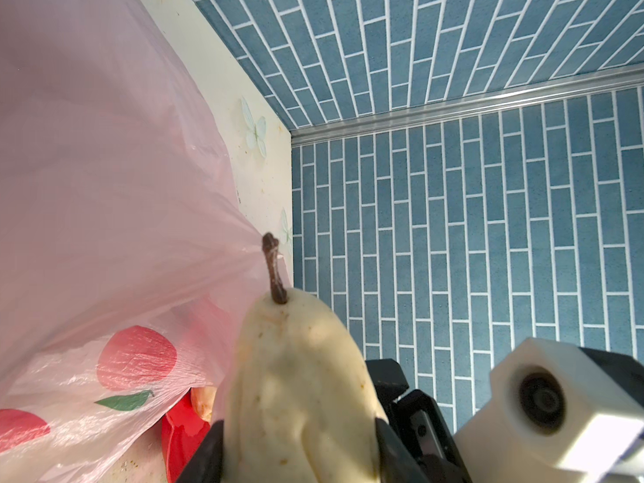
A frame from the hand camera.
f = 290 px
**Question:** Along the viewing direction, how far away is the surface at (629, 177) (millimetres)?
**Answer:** 679 mm

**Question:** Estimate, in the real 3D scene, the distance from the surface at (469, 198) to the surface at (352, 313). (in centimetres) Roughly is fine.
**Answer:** 39 cm

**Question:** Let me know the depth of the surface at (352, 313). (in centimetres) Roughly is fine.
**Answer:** 79 cm

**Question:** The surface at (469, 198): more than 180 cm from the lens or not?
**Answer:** no

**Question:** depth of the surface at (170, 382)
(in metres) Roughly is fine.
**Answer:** 0.23 m

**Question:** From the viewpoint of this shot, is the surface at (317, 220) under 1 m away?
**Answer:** yes

